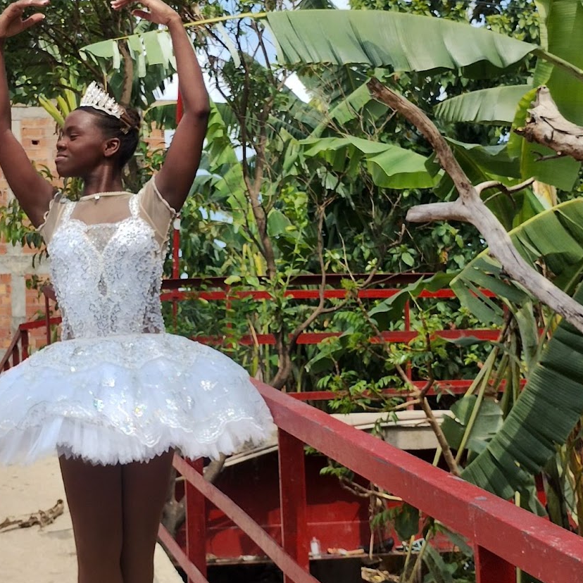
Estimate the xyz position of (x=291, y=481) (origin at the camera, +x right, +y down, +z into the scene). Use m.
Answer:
(0.00, 0.51, 2.85)

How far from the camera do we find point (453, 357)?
9.99m

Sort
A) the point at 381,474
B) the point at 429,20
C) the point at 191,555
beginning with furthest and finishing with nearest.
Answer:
the point at 429,20, the point at 191,555, the point at 381,474

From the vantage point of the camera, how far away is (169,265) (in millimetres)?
8922

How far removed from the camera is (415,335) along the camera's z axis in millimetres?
8076

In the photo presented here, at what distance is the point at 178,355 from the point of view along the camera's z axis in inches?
104

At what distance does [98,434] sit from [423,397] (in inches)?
160

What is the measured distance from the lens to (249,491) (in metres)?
8.39

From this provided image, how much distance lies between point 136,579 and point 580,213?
12.6ft

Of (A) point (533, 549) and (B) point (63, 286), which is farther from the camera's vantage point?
(B) point (63, 286)

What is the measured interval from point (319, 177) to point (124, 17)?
91.3 inches

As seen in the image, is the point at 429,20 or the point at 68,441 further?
the point at 429,20

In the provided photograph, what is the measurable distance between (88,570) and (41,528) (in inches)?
122

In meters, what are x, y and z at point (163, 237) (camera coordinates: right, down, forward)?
(-0.35, -0.15, 2.81)

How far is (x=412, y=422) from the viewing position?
329 inches

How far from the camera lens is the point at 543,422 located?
491cm

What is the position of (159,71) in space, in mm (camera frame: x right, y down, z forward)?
(-963, -1608, 7529)

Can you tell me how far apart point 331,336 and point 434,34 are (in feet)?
8.90

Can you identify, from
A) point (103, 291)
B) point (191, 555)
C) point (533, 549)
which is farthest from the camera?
point (191, 555)

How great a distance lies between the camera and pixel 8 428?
2418mm

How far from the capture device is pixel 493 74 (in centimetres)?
595

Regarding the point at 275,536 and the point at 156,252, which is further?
the point at 275,536

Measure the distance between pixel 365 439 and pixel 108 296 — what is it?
2.62 feet
